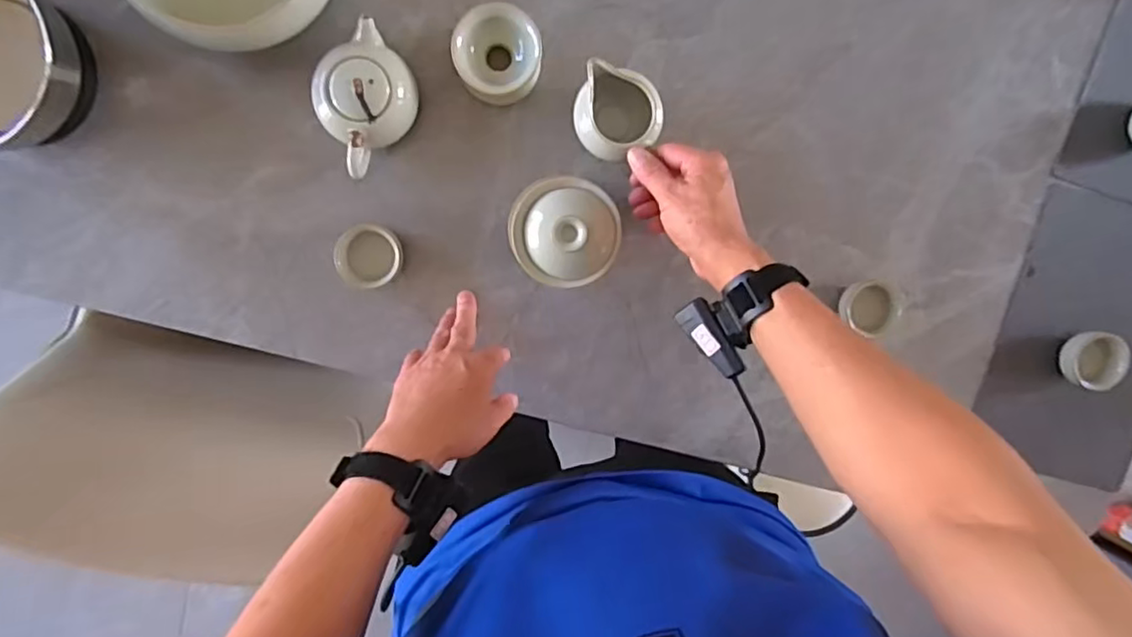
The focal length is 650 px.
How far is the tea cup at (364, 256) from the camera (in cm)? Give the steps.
Edge pixels: (333, 256), (404, 256)
Physical size ≈ 6.7 cm
Size in the image = 404 − 333 = 71 px
Distance from the camera = focal length × physical size / size in the image = 650 × 6.7 / 71 = 61.3 cm
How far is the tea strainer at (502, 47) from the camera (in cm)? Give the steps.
Edge pixels: (496, 1), (496, 105)
Physical size ≈ 9.4 cm
Size in the image = 105 − 1 = 104 px
Distance from the camera = focal length × physical size / size in the image = 650 × 9.4 / 104 = 58.8 cm
